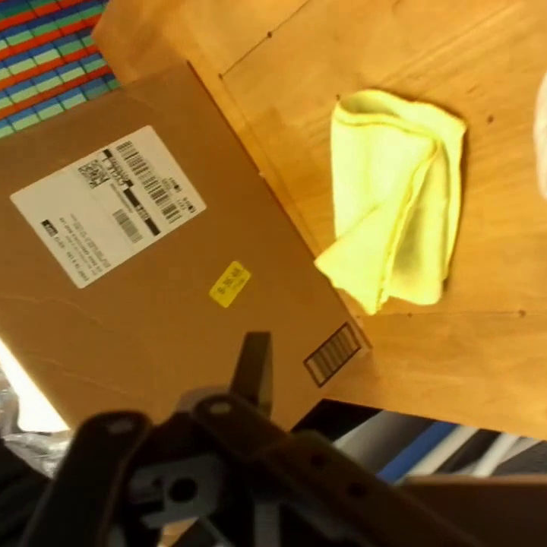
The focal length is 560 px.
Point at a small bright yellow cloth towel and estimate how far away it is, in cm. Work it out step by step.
Position in the image: (396, 137)
Endpoints: (379, 309), (403, 100)
Apparent size = √((403 - 379)² + (309 - 100)²) = 210 px
True size ≈ 17.0 cm
Distance = focal length · true size / apparent size = 560 · 17.0 / 210 = 45.3 cm
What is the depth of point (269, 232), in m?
0.624
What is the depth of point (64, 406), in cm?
48.1
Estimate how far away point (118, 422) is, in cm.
10.6
